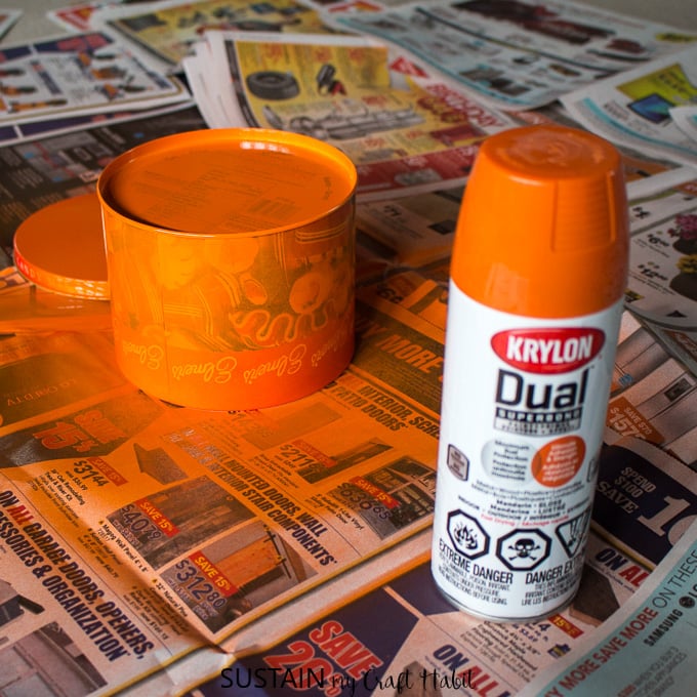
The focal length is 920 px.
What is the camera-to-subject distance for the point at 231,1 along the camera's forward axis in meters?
1.41

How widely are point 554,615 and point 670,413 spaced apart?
0.21 metres

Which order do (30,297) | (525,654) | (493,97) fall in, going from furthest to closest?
(493,97), (30,297), (525,654)

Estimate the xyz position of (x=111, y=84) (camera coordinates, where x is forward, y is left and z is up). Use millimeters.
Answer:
(1196, 309, 344)

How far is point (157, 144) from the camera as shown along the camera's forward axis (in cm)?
74

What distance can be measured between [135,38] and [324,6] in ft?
0.95

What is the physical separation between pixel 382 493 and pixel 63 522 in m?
0.20

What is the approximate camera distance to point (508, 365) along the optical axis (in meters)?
0.43

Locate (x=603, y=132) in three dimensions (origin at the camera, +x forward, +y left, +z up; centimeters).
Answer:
(109, -30, 26)

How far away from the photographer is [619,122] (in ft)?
3.63

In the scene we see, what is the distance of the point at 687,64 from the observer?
3.94ft

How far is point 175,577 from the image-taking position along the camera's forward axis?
21.2 inches

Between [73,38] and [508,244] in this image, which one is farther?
[73,38]

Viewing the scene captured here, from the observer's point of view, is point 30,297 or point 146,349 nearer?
point 146,349

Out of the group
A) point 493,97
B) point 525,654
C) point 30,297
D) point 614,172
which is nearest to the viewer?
point 614,172

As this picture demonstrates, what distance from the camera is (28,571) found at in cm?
54

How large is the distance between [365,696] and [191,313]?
29cm

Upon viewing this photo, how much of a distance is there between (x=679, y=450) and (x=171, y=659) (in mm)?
365

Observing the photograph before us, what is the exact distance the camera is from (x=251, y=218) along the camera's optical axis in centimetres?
65

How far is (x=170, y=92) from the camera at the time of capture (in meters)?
1.17

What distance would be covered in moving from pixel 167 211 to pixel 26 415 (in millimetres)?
184

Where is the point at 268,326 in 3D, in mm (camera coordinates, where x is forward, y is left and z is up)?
(648, 57, 16)

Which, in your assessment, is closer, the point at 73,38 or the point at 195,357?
the point at 195,357
